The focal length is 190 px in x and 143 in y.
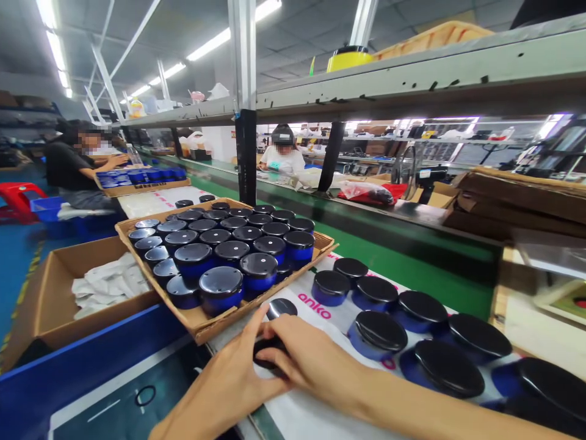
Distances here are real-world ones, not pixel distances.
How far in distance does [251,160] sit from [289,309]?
483 mm

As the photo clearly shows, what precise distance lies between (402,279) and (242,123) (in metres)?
0.608

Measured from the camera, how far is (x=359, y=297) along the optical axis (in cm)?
33.4

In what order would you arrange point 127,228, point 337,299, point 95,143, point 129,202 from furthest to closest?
point 95,143, point 129,202, point 127,228, point 337,299

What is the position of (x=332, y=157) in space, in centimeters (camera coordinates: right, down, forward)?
(16.8, -35.8, 84.5)

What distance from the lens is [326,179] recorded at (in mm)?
892

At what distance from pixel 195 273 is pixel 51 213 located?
2359mm

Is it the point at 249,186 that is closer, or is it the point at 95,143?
the point at 249,186

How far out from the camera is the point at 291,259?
35.6cm

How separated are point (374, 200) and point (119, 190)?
1.148 m

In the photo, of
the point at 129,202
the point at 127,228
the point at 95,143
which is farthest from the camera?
the point at 95,143

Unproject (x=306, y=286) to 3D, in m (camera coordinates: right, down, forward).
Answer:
(0.024, 0.166, 0.369)

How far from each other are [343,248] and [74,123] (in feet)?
6.165

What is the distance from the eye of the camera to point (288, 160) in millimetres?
1561

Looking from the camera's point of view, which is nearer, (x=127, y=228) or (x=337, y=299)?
(x=337, y=299)

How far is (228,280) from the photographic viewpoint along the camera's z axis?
0.815ft

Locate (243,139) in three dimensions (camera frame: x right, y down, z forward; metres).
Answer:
(-0.133, -0.282, 0.487)

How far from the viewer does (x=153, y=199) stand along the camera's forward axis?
2.507 ft

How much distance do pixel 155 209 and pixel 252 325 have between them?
0.694 meters

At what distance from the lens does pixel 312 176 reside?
104.7 cm

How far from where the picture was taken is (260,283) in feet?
0.962

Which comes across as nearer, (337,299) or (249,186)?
(337,299)

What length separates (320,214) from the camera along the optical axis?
98.0 cm
